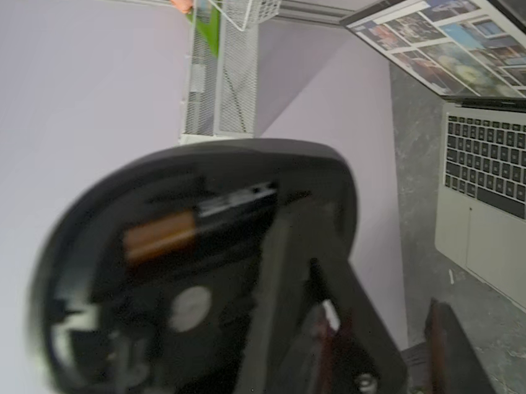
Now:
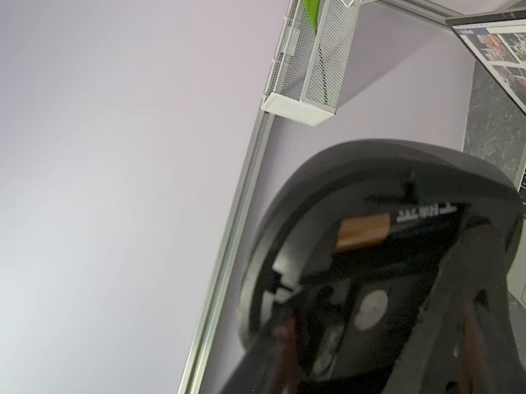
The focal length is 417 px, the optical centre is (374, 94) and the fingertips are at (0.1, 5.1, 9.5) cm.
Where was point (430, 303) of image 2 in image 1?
[262, 286]
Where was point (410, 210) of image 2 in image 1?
[214, 202]
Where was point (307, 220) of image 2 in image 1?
[86, 240]
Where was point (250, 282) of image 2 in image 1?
[38, 318]
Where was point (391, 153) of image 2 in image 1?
[178, 153]
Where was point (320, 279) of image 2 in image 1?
[117, 293]
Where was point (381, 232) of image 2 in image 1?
[185, 231]
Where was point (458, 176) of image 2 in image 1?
[261, 158]
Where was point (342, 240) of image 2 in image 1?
[133, 249]
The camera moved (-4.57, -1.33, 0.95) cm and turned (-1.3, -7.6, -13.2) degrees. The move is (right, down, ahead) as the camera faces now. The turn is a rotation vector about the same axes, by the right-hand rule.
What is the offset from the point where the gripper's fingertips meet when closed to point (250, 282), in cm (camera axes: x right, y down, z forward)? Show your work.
Same point in image 1: (38, 318)
Lens distortion: small
Corrected for the turn = (38, 318) rotated by (1.3, 7.6, 13.2) degrees = (88, 218)
Shift in x = 88 − 250 = -162 px
Pixels from centre = 88 − 374 = -286 px
Depth = (focal length × move right − pixels from centre × move ahead) ÷ shift = (417 × (-4.57) − (-286) × 0.95) ÷ (-162) = (-1905.69 − (-271.7)) ÷ (-162) = -1633.99 ÷ (-162) = 10.1 cm
Right of the camera ≈ -3.0 cm
Down from the camera ≈ 4.3 cm
From the fingertips = (right, down, depth) − fingertips = (-3.0, 4.3, 10.1) − (0.1, 5.1, 9.5) = (-3.1, -0.8, 0.6) cm
Between the fingers? maybe
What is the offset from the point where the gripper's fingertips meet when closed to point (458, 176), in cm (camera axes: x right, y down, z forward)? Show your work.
Same point in image 1: (261, 158)
Lens distortion: small
Corrected for the turn = (261, 158) rotated by (1.3, 7.6, 13.2) degrees = (308, 126)
Shift in x = 308 − 458 = -150 px
Pixels from centre = 308 − 374 = -66 px
Depth = (focal length × move right − pixels from centre × move ahead) ÷ shift = (417 × (-4.57) − (-66) × 0.95) ÷ (-150) = (-1905.69 − (-62.7)) ÷ (-150) = -1842.99 ÷ (-150) = 12.3 cm
Right of the camera = (x − centre x) × depth ÷ focal length = (458 − 374) × 12.3 ÷ 417 = 2.5 cm
Down from the camera = (y − centre y) × depth ÷ focal length = (176 − 94) × 12.3 ÷ 417 = 2.4 cm
From the fingertips = (right, down, depth) − fingertips = (2.5, 2.4, 12.3) − (0.1, 5.1, 9.5) = (2.4, -2.7, 2.8) cm
Between the fingers? no
